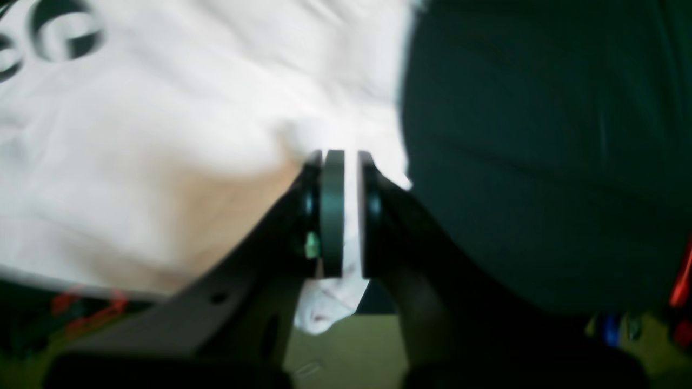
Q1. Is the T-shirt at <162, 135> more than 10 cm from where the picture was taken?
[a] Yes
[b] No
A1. [a] Yes

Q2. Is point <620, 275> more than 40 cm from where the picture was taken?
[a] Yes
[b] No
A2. [b] No

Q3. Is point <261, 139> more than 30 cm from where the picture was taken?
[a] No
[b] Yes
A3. [a] No

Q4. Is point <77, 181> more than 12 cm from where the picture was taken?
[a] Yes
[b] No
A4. [a] Yes

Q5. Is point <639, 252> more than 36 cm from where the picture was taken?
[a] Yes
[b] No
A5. [b] No

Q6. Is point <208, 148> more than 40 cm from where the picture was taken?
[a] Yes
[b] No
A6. [b] No

